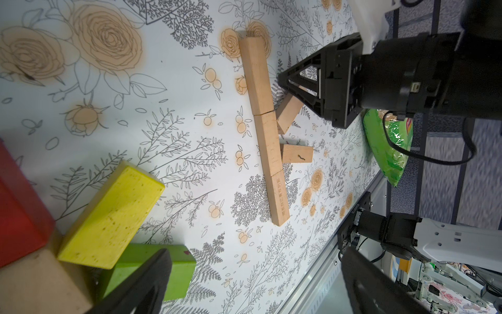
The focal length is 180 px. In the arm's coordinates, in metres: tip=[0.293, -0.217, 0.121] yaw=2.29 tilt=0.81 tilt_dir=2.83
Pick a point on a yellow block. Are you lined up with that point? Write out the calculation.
Yellow block: at (111, 214)
Going straight down, the gripper lands at: (183, 204)
Gap right in the picture ≈ -0.055 m
Gap up in the picture ≈ 0.015 m (measured parallel to the ground, though from here the point appears below the landing spot)
Picture right, in the arm's axes = (cos(yaw), sin(yaw)) = (cos(2.29), sin(2.29)) = (-0.659, 0.752)
Picture up, in the arm's axes = (-sin(yaw), cos(yaw)) = (-0.752, -0.659)
Move = gap right · picture right + gap up · picture up = -0.055 · (-0.659, 0.752) + 0.015 · (-0.752, -0.659) = (0.025, -0.051) m
New position = tip + move = (0.293, -0.217) + (0.025, -0.051) = (0.318, -0.268) m
Distance to move = √(0.025² + (-0.051)²) = 0.057 m
Lined up (within 0.02 m)? 0.057 ≥ 0.02, so no
